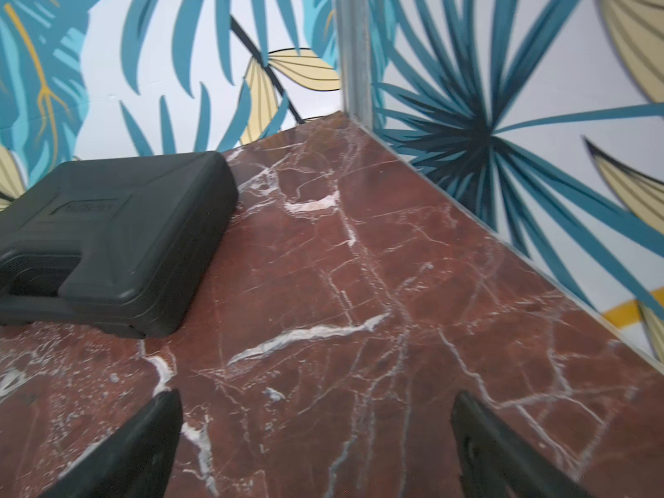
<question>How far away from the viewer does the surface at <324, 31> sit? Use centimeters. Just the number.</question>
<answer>42.7</answer>
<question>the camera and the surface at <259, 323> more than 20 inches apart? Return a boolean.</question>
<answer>false</answer>
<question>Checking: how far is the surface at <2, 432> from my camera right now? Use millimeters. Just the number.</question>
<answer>192</answer>
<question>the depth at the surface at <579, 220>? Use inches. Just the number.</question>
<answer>9.8</answer>
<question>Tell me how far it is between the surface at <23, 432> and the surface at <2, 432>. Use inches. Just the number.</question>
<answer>0.7</answer>
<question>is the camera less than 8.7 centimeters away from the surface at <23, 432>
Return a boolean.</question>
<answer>false</answer>
